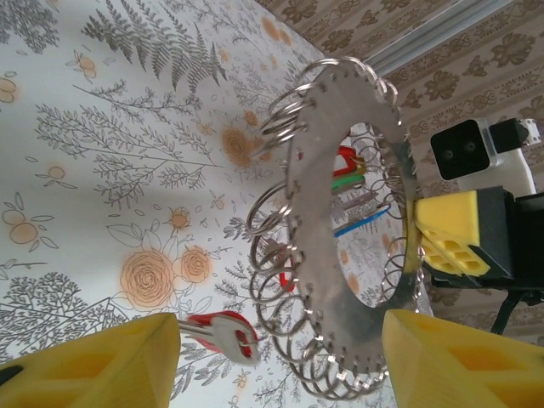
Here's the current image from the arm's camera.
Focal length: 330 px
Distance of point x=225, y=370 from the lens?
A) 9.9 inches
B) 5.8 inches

A)

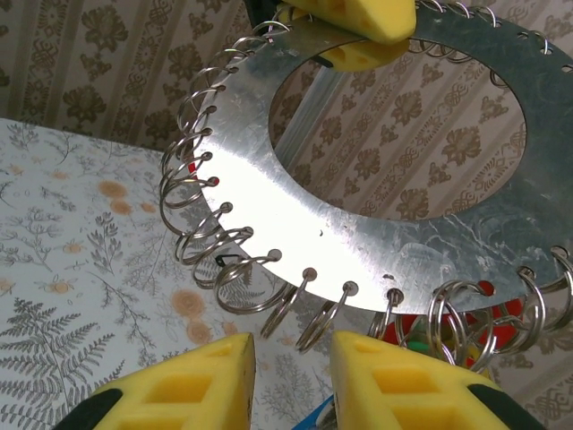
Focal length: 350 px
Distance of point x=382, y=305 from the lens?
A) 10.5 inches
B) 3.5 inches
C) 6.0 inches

B)

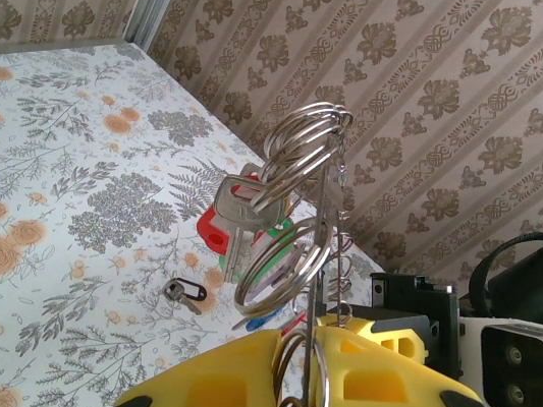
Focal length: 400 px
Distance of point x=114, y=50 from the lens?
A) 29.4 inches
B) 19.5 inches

A)

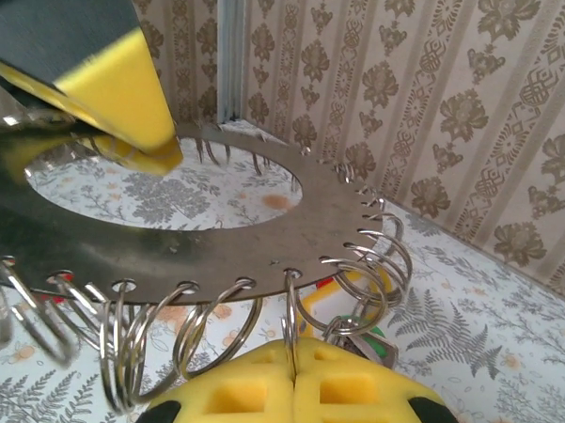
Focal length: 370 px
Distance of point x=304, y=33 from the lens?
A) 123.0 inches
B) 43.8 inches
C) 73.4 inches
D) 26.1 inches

D)

